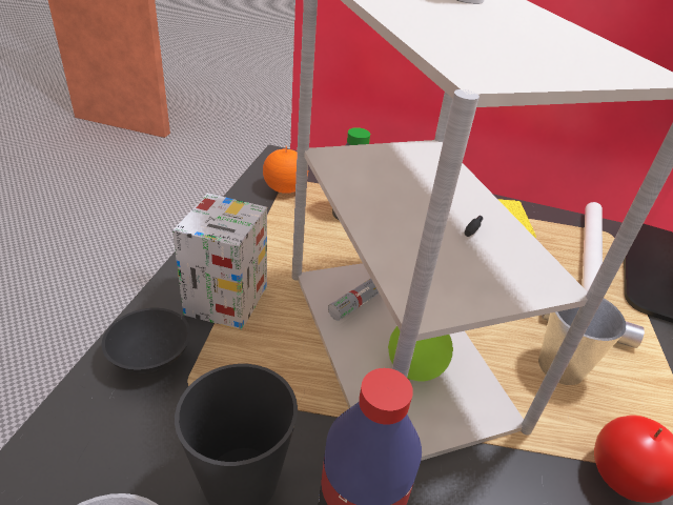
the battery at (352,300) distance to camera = 60.1 centimeters
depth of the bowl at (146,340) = 56.4 centimeters
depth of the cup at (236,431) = 46.4 centimeters
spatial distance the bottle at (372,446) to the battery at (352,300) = 29.5 centimeters
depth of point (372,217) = 46.7 centimeters
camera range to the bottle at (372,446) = 31.2 centimeters
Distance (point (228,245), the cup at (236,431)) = 17.0 centimeters
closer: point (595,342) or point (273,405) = Point (273,405)
